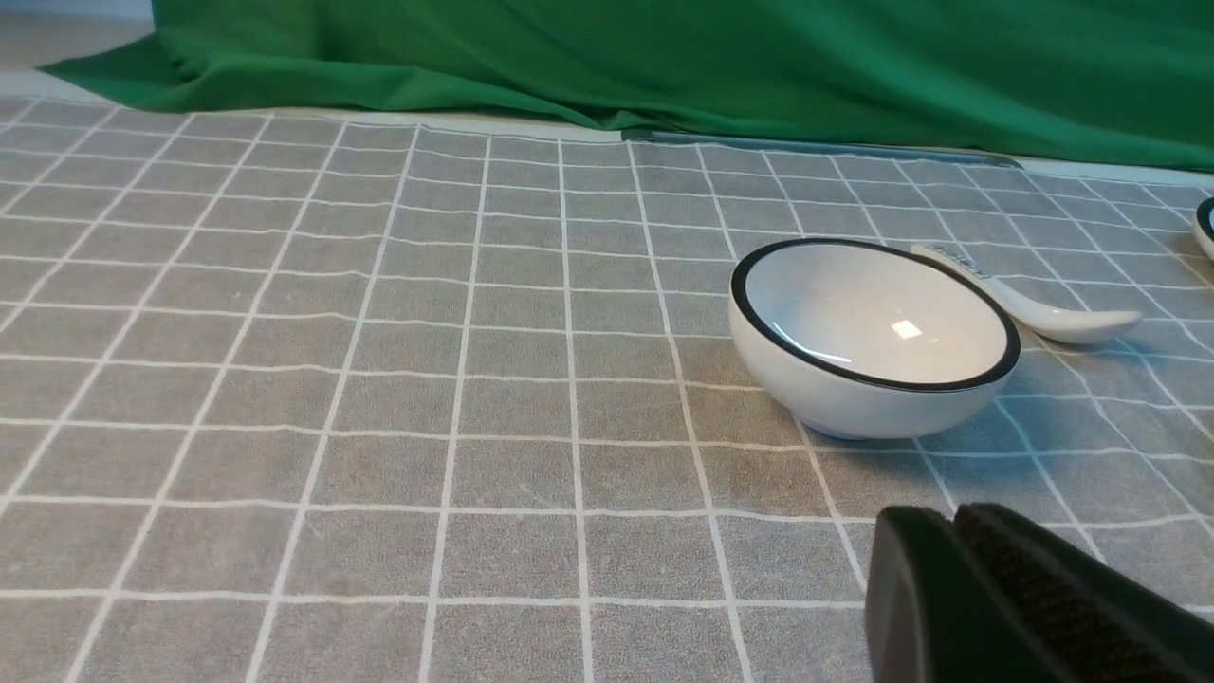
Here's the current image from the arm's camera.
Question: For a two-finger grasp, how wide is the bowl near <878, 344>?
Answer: 10.9 centimetres

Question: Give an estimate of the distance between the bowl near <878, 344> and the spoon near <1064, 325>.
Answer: 12.0 centimetres

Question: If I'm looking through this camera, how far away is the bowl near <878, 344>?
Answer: 37.2 centimetres

